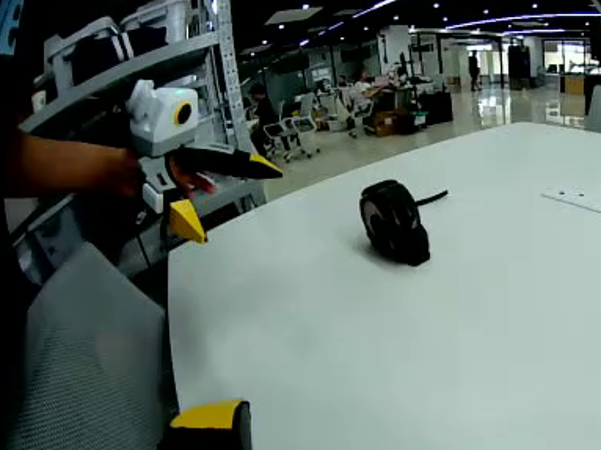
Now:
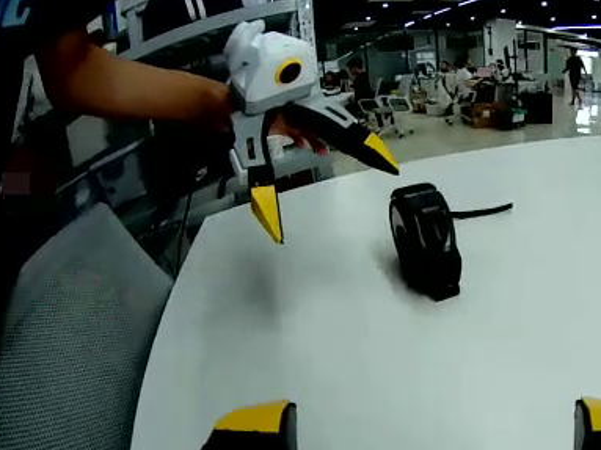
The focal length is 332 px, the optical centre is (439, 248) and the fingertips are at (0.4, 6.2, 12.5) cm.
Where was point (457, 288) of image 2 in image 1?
[428, 253]
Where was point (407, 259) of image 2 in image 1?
[382, 240]
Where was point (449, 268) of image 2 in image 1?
[418, 240]
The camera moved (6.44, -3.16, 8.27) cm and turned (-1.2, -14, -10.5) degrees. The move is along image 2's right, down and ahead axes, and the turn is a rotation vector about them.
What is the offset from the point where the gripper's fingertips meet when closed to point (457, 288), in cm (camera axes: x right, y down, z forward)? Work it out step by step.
In image 1: (428, 253)
Lens distortion: small
Without the rotation = (428, 253) rotated by (1.2, 14, 10.5) degrees = (510, 252)
Parallax in x = 510 - 457 = 53 px
Pixels from centre = 510 - 439 = 71 px
Depth = (focal length * move right - pixels from centre * move ahead) / parallax = (332 * 6.44 - 71 * 8.27) / 53 = (2138.08 - 587.17) / 53 = 1550.91 / 53 = 29.3 cm
Right of the camera = (x - centre x) * depth / focal length = (457 - 439) * 29.3 / 332 = 1.6 cm
Down from the camera = (y - centre y) * depth / focal length = (288 - 248) * 29.3 / 332 = 3.5 cm
Offset = (right, down, depth) - fingertips = (1.6, 3.5, 29.3) - (0.4, 6.2, 12.5) = (1.2, -2.7, 16.8) cm
Between the fingers? no
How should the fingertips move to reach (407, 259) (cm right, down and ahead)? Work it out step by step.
In image 1: (382, 240)
Lens distortion: small
Without the rotation = (382, 240) rotated by (1.2, 14, 10.5) degrees = (466, 230)
Parallax in x = 466 - 407 = 59 px
Pixels from centre = 466 - 439 = 27 px
Depth = (focal length * move right - pixels from centre * move ahead) / parallax = (332 * 6.44 - 27 * 8.27) / 59 = (2138.08 - 223.29) / 59 = 1914.79 / 59 = 32.5 cm
Right of the camera = (x - centre x) * depth / focal length = (407 - 439) * 32.5 / 332 = -3.1 cm
Down from the camera = (y - centre y) * depth / focal length = (259 - 248) * 32.5 / 332 = 1.1 cm
Offset = (right, down, depth) - fingertips = (-3.1, 1.1, 32.5) - (0.4, 6.2, 12.5) = (-3.5, -5.1, 20.0) cm
Between the fingers? no
